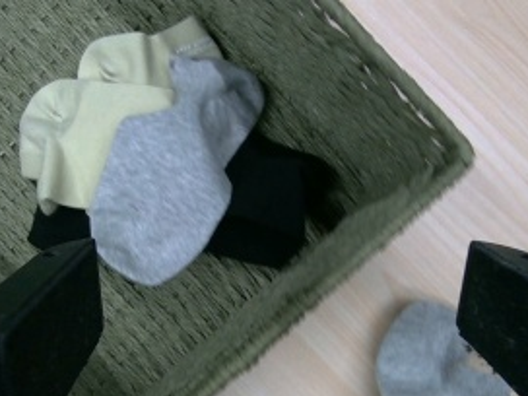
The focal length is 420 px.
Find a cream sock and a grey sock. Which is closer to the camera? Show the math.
Cream sock: pixel (127, 57), depth: about 25.0 cm
Grey sock: pixel (164, 189), depth: about 22.2 cm
Depths: 22.2 < 25.0
Closer: grey sock
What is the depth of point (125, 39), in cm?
24.9
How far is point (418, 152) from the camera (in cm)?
18.1
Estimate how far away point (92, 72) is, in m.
0.263
